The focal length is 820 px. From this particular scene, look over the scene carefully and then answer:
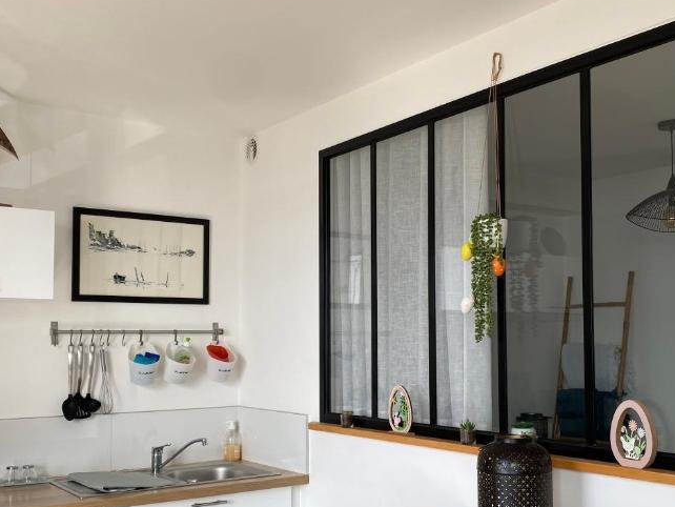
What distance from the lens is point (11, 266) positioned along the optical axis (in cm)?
334

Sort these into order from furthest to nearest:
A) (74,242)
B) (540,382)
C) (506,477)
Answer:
(74,242) > (540,382) > (506,477)

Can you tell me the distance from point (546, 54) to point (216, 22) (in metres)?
1.10

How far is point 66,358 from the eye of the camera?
150 inches

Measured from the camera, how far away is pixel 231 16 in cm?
279

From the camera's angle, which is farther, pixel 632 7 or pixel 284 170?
pixel 284 170

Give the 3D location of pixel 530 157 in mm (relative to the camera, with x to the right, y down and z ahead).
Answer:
(648, -321, 2780)

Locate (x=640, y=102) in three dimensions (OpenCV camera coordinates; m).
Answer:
(0.88, -0.44, 2.41)

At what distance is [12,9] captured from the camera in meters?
2.74

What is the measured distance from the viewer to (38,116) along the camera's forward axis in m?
3.83

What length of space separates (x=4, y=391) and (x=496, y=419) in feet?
7.13

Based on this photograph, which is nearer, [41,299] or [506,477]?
[506,477]

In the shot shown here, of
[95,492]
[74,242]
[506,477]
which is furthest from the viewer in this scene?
[74,242]

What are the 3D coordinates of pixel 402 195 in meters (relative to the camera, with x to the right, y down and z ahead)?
(0.26, -0.23, 3.29)

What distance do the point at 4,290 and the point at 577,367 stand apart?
2232 millimetres

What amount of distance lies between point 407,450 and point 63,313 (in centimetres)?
176

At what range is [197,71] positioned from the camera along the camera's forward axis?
131 inches

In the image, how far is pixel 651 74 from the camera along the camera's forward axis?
239 centimetres

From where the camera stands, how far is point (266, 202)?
4.16m

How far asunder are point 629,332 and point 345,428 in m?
1.40

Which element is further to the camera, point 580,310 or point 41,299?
point 41,299

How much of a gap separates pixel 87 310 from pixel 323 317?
1125mm

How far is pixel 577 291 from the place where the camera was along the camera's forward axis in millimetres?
2597
